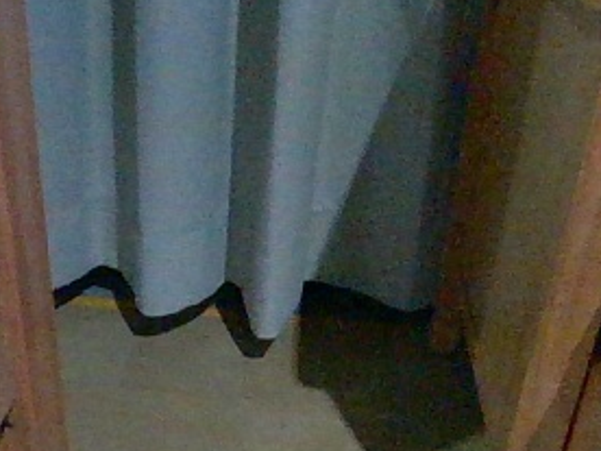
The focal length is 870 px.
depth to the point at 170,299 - 0.960 metres.
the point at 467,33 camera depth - 0.852 metres.
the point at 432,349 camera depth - 1.001 metres.
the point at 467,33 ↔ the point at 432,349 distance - 0.354 metres.
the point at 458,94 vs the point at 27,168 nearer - The point at 27,168.
